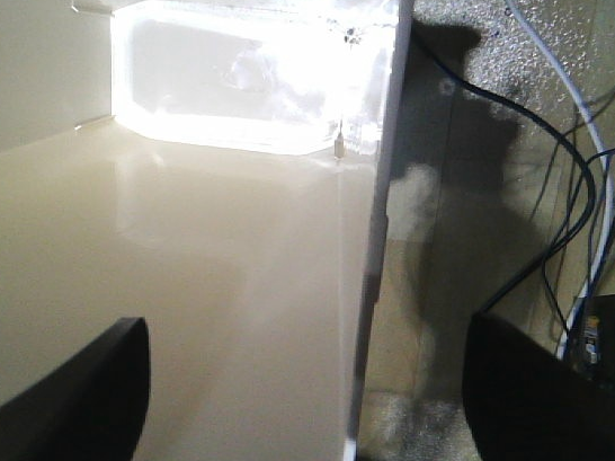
Can you tell how far the spot at (x=508, y=28) is from the camera (inches)? Number only.
22.9
Give me the direct distance from the spot at (x=303, y=86) to the spot at (x=224, y=29). Use inches. Number only.
4.0
Any idea how far the spot at (x=508, y=28) is from the spot at (x=8, y=191) (inches)? Number only.
19.4
Could you check if the spot at (x=437, y=358) is closer to the camera than 10 inches? Answer yes or no.
no
What depth would a depth sensor at the camera report for the spot at (x=8, y=191) (inches)? Number only.
16.1
What's the camera depth reading for the spot at (x=78, y=324) (inches)? Number only.
11.4
How far into the scene is the spot at (x=303, y=86), counting from the camera (inches)? Number only.
24.1
Estimate the distance that separates the spot at (x=437, y=358) and the spot at (x=281, y=357). Use inches. Number only.
18.4
